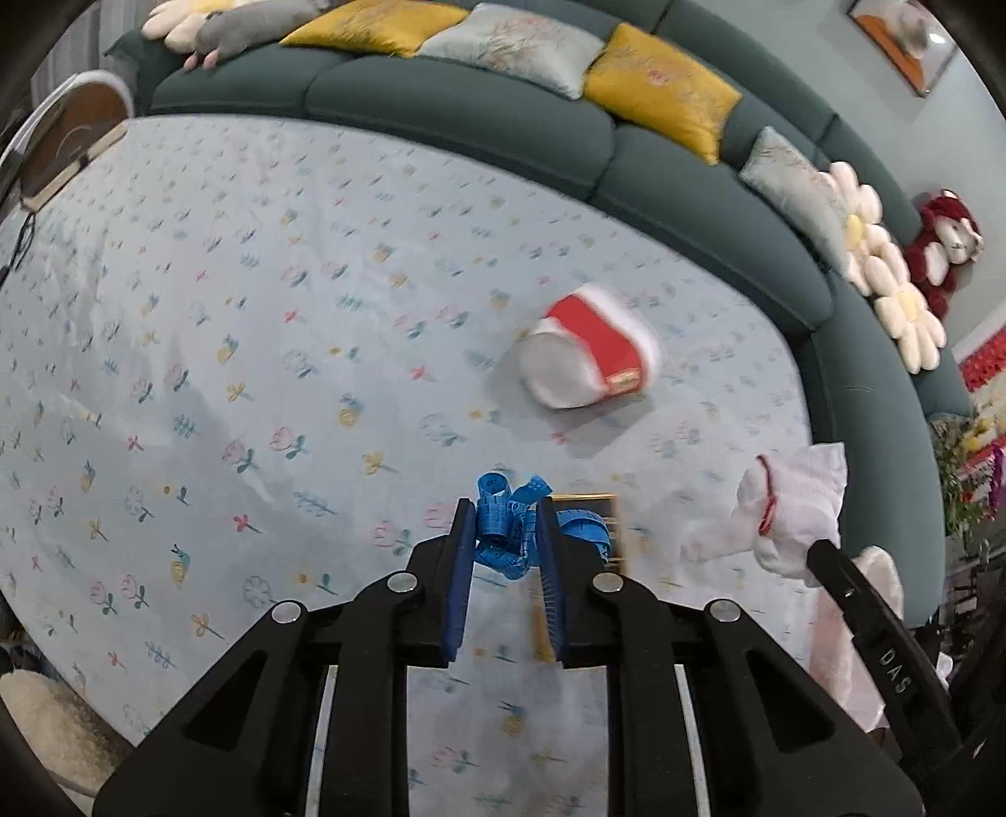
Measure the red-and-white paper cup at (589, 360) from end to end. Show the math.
Actual size ≈ 7.2 cm
Opposite edges: (542, 317), (626, 394)
Apparent size = √((626 - 542)² + (394 - 317)²) = 114 px
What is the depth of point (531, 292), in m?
0.29
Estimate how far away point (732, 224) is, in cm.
68.3
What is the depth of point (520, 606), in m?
0.19
